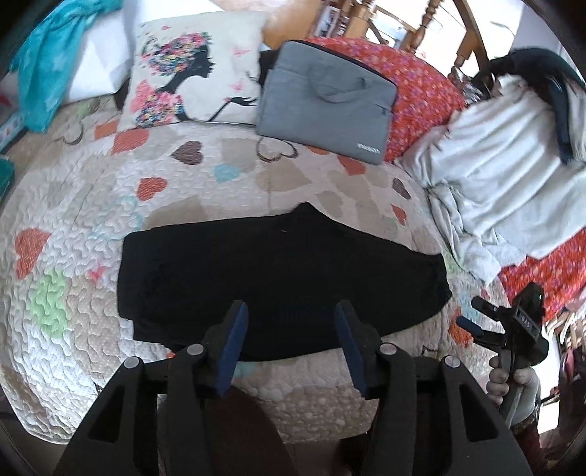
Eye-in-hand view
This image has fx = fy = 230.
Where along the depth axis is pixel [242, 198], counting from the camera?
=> 15.0 in
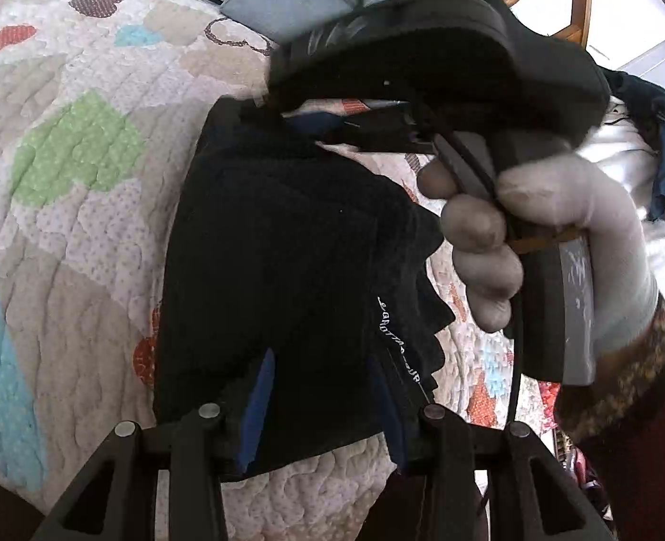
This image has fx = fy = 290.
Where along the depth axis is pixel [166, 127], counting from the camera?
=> 6.1 in
